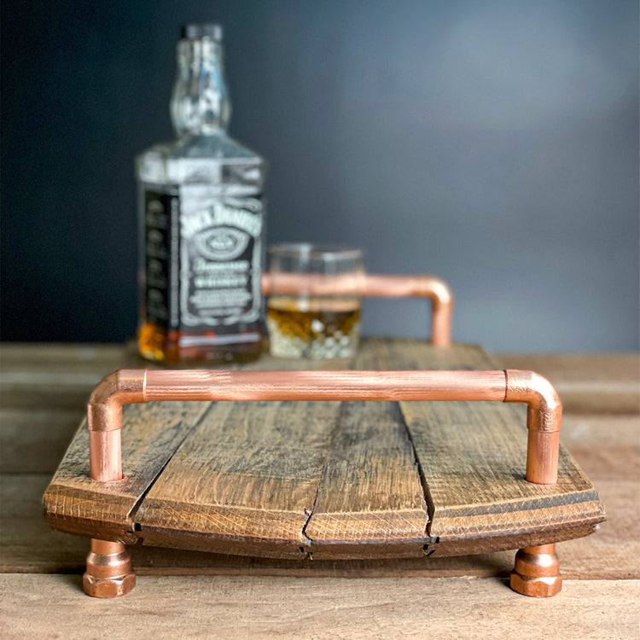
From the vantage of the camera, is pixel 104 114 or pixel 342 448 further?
pixel 104 114

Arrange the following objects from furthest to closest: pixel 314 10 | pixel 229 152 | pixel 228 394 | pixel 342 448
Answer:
pixel 314 10 → pixel 229 152 → pixel 342 448 → pixel 228 394

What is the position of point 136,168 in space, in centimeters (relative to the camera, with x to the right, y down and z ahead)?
(-29, -24, 143)

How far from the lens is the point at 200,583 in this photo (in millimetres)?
650

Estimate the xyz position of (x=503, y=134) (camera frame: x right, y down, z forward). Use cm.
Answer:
(29, -29, 144)

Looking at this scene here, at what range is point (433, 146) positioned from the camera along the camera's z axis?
1.44 meters

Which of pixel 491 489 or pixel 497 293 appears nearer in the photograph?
pixel 491 489

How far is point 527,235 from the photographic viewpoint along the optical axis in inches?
58.1

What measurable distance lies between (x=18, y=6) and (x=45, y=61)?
0.30 feet

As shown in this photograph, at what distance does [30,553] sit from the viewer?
70cm

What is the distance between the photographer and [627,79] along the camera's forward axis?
1.43 m

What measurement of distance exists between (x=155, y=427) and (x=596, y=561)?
364mm

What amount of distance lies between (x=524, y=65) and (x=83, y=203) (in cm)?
72

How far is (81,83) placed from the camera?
140 cm

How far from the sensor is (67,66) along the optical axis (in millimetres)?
1393

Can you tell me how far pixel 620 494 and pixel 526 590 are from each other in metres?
0.24

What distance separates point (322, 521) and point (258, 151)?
939mm

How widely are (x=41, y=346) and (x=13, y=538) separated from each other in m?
0.63

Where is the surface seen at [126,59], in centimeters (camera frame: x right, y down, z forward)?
(-29, -39, 139)

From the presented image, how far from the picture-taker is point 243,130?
1.42m

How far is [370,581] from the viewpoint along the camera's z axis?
25.8 inches

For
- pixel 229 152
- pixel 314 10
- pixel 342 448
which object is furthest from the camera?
pixel 314 10

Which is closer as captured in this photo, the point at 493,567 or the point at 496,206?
the point at 493,567
